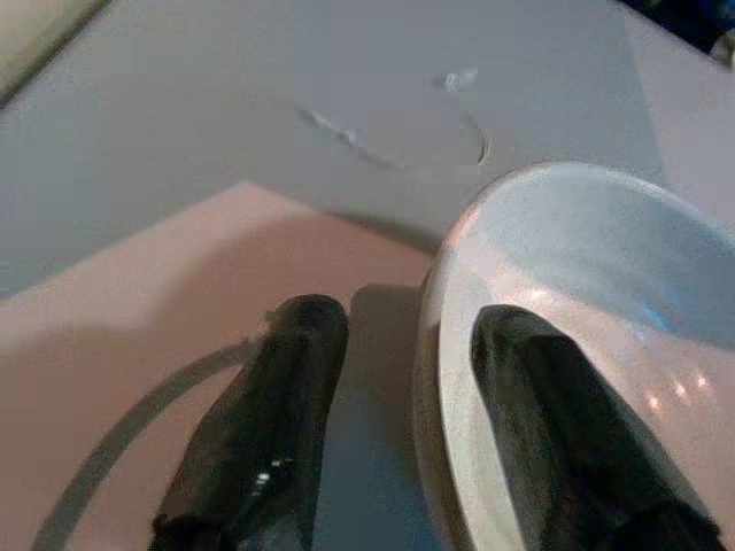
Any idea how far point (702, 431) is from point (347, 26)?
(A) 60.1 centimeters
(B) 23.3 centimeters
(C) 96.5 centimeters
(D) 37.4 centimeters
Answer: B
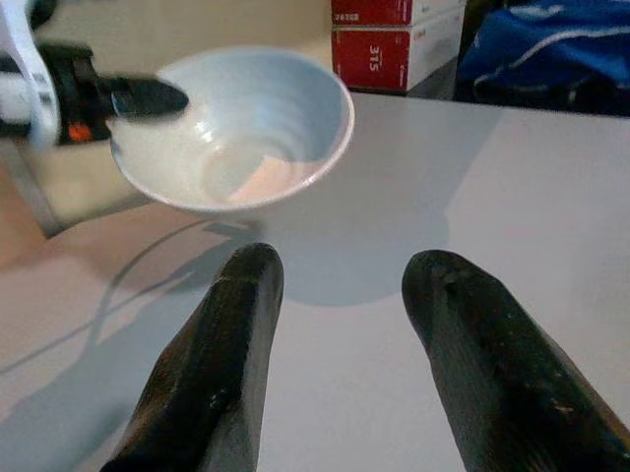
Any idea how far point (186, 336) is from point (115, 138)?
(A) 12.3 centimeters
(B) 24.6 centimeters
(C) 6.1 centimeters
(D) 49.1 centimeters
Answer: B
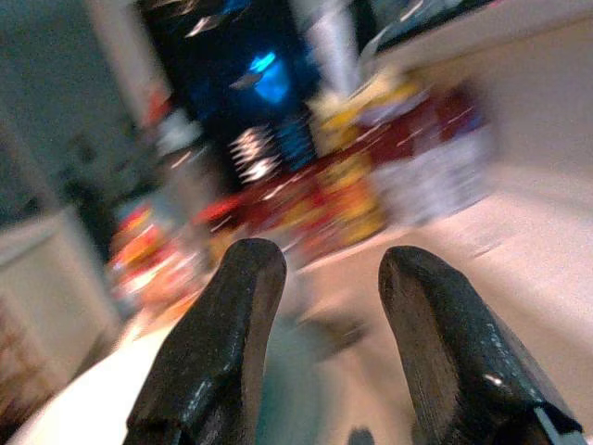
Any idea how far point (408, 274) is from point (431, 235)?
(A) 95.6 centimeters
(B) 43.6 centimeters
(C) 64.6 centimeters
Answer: B
